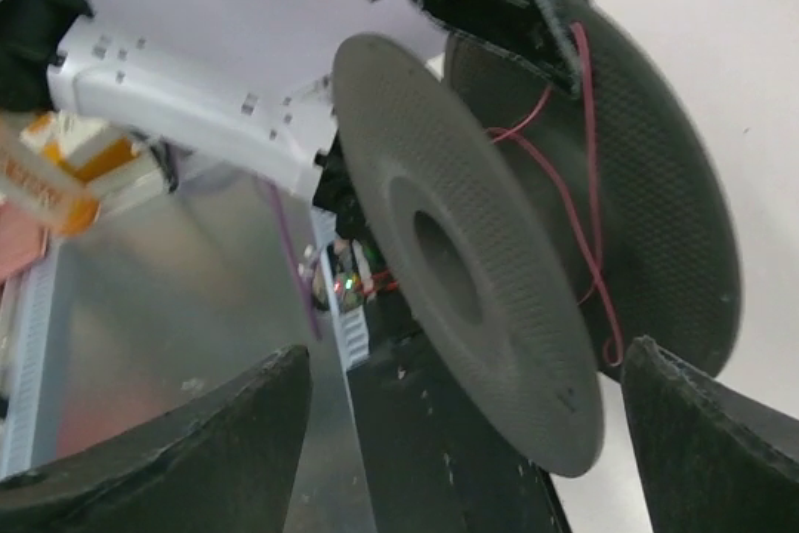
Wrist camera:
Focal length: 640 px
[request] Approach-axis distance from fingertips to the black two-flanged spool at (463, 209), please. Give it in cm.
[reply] Approximately 6.9 cm.
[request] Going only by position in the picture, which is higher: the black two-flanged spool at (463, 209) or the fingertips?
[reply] The black two-flanged spool at (463, 209).
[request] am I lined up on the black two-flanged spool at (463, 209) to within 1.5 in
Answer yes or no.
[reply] Yes.
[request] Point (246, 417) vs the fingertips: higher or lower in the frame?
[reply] Lower.
